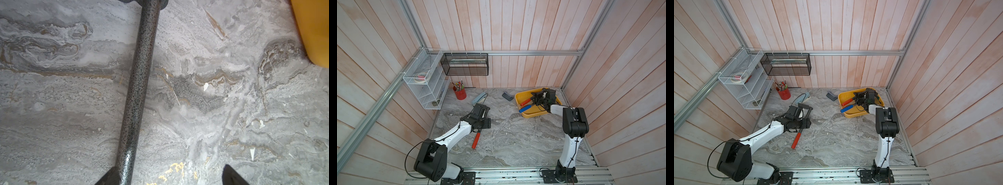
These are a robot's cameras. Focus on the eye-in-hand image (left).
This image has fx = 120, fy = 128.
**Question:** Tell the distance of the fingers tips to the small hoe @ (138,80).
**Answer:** approx. 3.6 inches

